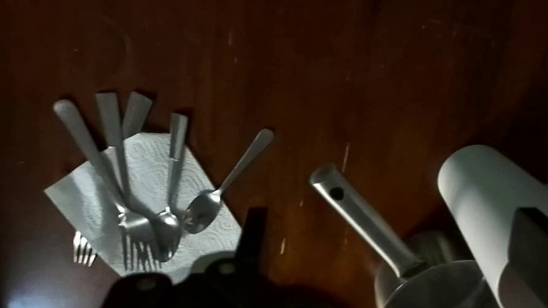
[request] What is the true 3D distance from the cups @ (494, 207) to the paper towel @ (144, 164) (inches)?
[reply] 12.6 in
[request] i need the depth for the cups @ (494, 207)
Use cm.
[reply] 34.7 cm
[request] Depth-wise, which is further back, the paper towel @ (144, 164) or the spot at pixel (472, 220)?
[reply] the paper towel @ (144, 164)
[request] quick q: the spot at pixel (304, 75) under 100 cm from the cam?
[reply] yes
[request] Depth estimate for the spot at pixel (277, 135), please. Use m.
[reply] 0.440 m
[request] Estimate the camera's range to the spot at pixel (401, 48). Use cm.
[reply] 40.6 cm
